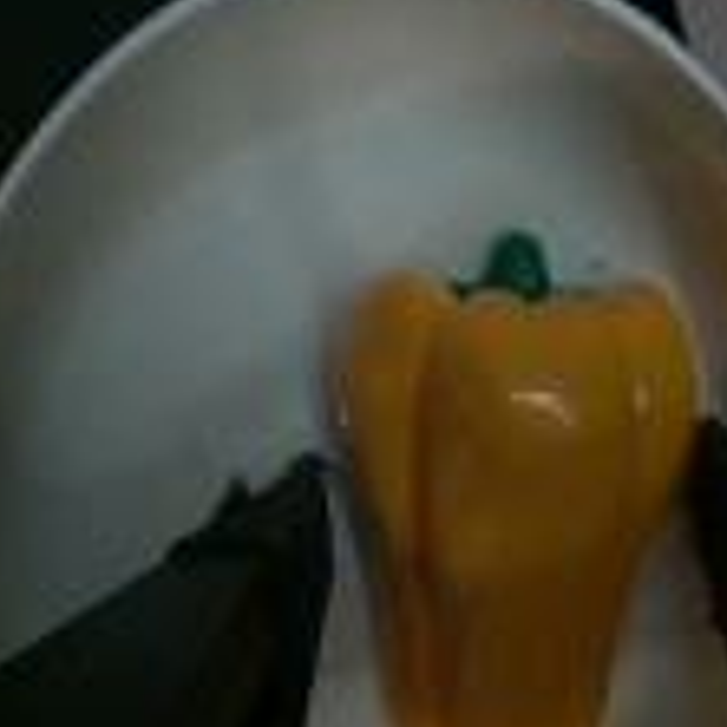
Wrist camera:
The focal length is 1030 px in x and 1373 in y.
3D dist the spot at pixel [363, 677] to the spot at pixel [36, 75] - 7cm
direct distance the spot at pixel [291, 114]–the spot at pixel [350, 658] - 6cm
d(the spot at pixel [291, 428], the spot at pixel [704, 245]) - 6cm
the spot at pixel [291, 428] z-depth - 14cm
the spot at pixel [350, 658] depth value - 14cm
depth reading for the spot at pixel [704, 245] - 12cm
